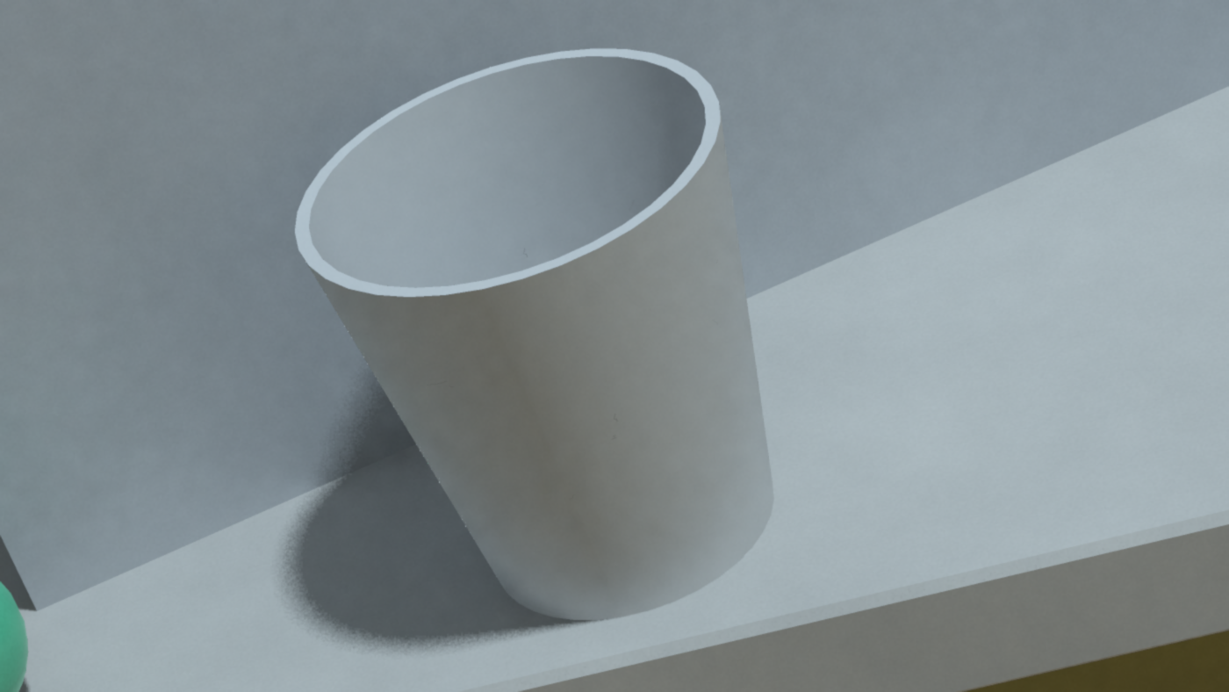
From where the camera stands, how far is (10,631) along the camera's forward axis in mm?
720

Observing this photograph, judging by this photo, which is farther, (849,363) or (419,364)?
(849,363)

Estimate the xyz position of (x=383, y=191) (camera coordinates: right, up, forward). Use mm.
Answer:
(-49, 33, 712)

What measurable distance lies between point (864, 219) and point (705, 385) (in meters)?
0.126

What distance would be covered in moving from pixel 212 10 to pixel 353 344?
0.292 feet

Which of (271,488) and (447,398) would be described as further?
(271,488)

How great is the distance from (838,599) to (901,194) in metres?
0.138

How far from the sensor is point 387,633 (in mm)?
722

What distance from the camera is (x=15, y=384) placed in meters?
0.741

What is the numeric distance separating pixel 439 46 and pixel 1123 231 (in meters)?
0.162

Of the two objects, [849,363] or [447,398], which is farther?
[849,363]

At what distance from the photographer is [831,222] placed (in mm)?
789

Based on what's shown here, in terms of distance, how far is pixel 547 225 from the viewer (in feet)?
2.394

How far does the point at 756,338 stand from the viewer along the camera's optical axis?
30.54 inches

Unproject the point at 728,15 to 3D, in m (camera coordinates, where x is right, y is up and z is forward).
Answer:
(0.025, 0.074, 0.756)

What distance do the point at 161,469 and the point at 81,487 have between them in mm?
19

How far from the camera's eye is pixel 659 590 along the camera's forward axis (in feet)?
2.294

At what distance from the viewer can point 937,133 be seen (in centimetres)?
78.7

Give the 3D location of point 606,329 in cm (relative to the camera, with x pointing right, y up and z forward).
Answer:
(-0.2, 0.3, 65.5)

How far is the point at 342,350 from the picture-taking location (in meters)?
0.763

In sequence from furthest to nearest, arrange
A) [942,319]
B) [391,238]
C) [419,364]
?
[942,319] > [391,238] > [419,364]

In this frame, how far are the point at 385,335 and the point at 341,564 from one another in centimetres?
10.1

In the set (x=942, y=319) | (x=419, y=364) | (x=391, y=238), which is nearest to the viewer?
(x=419, y=364)
